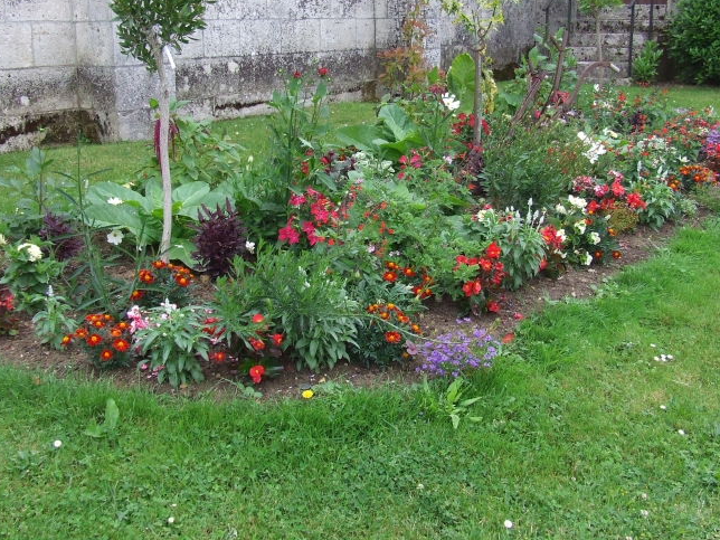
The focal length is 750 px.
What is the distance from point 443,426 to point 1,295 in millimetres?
2120

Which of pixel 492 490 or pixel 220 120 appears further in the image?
pixel 220 120

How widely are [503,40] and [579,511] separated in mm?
10711

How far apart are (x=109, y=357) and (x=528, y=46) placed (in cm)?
1122

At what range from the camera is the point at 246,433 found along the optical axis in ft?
8.85

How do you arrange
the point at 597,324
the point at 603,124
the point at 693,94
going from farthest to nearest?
the point at 693,94 > the point at 603,124 > the point at 597,324

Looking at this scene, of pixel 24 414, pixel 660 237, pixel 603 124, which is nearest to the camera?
pixel 24 414

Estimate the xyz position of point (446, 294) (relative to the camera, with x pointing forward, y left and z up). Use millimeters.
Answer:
(3789, -440, -125)

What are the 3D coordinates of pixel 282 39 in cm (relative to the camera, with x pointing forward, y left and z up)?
(865, 90, 268)

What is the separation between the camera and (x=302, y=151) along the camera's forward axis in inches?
162

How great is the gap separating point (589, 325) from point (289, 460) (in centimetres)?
176

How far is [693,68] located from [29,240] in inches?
429

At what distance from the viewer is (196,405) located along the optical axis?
2.79 meters

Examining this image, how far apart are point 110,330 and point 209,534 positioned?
1.06 m

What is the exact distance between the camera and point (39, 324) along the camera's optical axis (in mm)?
3150

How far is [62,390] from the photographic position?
9.29 feet

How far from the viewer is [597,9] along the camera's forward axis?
1123 cm

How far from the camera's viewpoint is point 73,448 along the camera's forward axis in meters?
2.59

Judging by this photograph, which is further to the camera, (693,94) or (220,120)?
(693,94)

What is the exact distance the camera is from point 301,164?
4066 mm

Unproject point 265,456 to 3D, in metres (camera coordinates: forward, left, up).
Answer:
(2.60, 0.33, -0.65)

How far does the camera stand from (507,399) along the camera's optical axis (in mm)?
2970

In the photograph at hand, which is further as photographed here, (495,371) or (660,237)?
(660,237)
